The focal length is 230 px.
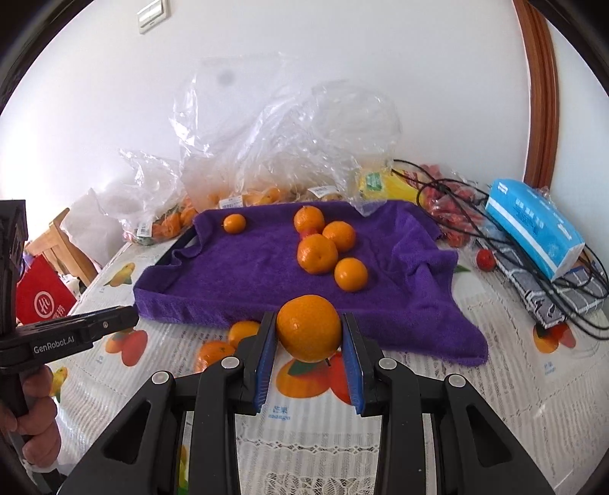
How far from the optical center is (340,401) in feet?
0.50

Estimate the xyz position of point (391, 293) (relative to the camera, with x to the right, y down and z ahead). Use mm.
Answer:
(82, 33, 220)

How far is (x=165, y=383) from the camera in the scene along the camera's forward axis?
6.0cm

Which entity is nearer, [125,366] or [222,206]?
[125,366]

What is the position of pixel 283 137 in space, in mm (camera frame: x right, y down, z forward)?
(-33, -161, 278)

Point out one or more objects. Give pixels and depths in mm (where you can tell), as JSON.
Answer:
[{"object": "small red fruit", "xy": [485, 259], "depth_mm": 221}, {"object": "red bag", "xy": [42, 297]}, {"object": "blue tissue pack", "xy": [533, 225]}]

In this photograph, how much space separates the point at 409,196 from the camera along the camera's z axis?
0.33 metres

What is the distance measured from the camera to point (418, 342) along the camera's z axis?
165 millimetres

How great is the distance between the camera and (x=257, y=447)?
125mm

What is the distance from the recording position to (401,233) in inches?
10.34

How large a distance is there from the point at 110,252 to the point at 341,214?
0.59 m

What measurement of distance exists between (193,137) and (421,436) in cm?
26.9

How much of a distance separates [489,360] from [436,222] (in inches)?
7.41

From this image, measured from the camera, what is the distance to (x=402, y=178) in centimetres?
34.9

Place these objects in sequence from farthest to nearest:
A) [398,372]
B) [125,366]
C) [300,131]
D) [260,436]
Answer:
[300,131] > [125,366] > [260,436] > [398,372]

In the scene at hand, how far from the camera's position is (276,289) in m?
0.25

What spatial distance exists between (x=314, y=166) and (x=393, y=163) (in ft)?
0.60

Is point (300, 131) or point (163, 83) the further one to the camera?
point (163, 83)
